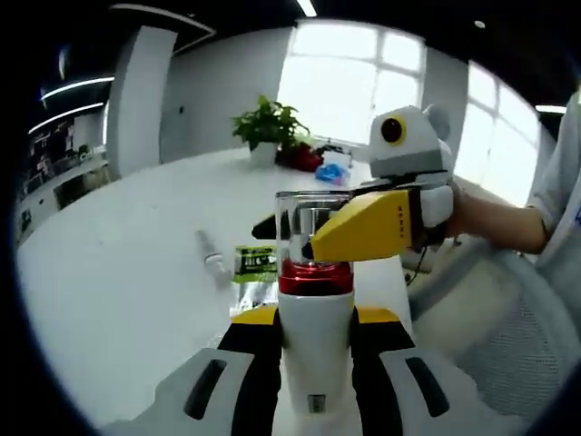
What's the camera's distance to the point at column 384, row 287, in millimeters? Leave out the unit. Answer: 284
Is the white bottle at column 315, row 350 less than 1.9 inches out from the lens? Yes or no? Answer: No
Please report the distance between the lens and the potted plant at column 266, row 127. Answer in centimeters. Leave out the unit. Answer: 76.9
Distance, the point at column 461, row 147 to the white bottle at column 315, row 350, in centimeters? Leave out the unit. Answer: 259.7
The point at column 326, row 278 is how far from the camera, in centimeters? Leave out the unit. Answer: 8.7
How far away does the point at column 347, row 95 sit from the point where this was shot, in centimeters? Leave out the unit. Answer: 174.5
